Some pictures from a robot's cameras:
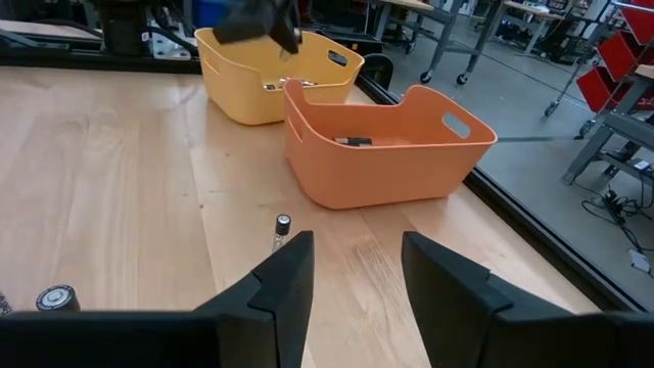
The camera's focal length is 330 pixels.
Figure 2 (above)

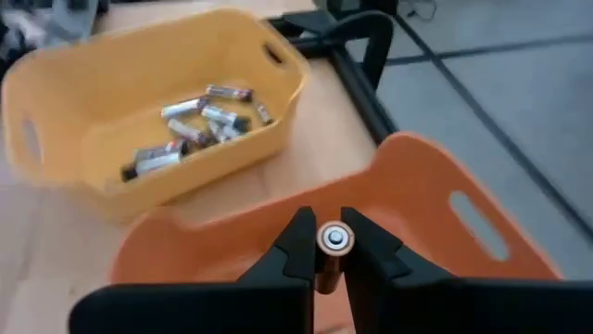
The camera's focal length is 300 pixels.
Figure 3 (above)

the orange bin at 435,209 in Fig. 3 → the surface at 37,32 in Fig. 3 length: 41.3 centimetres
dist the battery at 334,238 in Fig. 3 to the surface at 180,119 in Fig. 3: 23.7 centimetres
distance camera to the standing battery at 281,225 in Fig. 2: 23.2 centimetres
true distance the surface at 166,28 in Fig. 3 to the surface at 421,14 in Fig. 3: 240.7 centimetres
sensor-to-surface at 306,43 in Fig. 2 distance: 52.1 centimetres
